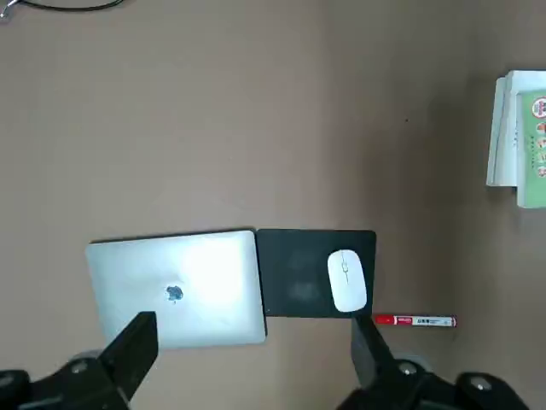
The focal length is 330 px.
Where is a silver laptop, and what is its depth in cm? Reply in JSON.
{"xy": [198, 281], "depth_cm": 59.3}
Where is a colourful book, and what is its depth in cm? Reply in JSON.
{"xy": [531, 102], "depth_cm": 49.0}
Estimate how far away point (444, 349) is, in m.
0.602
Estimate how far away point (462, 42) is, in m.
0.521
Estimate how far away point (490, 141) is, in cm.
54.1
